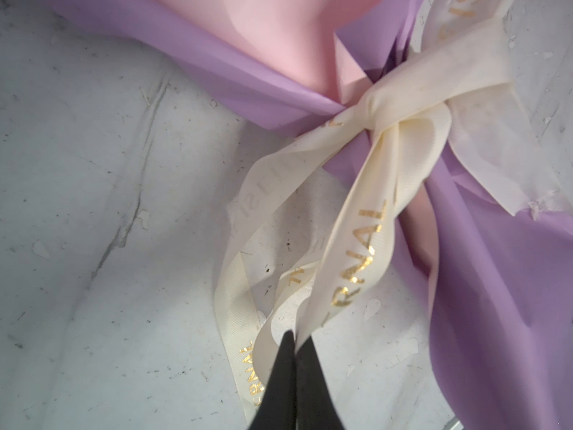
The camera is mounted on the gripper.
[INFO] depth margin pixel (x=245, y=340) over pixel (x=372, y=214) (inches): 3.5
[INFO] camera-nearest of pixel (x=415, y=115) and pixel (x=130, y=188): pixel (x=415, y=115)
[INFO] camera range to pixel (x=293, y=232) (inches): 6.4
